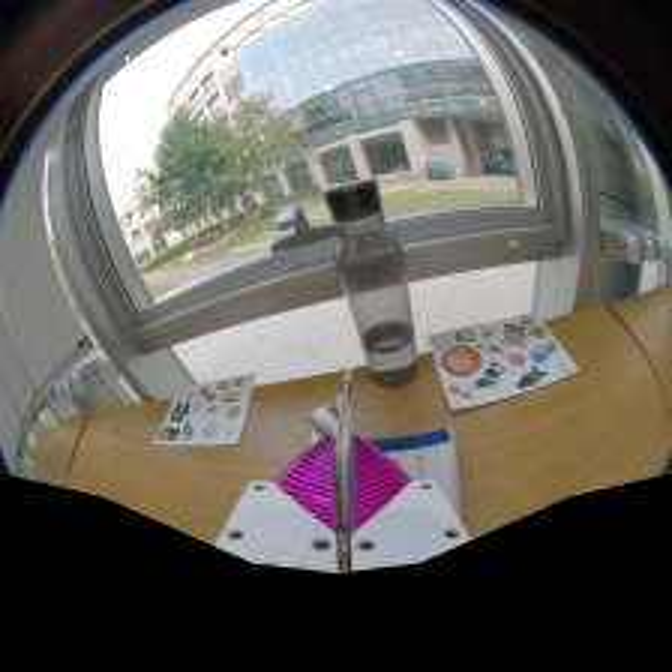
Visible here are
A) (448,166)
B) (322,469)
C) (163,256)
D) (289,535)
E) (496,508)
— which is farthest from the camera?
(163,256)

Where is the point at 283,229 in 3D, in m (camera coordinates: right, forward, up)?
(-0.059, 0.273, 0.118)

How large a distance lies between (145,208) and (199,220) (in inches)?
5.66

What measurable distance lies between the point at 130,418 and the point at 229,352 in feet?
4.721

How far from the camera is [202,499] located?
0.264 metres

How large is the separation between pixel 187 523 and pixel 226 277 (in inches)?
15.14

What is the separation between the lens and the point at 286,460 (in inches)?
11.61

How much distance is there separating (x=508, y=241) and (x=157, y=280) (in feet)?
2.172

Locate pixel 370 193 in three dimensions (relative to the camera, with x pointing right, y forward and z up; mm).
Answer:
(31, 213, 129)

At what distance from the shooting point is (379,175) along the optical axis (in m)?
0.340

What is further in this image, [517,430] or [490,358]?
[490,358]

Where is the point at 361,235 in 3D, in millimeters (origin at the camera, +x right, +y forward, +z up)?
(23, 234, 94)

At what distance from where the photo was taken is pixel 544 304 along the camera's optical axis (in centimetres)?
42.8

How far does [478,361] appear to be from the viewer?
12.80 inches

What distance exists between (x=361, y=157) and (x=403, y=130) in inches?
3.25

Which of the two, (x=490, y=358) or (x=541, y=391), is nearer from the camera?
(x=541, y=391)

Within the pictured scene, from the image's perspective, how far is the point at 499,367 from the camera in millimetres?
304

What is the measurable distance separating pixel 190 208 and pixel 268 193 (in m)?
0.153

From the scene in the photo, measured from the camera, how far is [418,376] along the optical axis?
0.344 m

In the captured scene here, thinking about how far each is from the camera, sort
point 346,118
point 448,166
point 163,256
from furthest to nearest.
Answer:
point 163,256 > point 448,166 > point 346,118

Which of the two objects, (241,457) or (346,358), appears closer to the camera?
(241,457)

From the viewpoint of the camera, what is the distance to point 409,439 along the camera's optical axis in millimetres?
254

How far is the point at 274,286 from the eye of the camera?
38.7cm
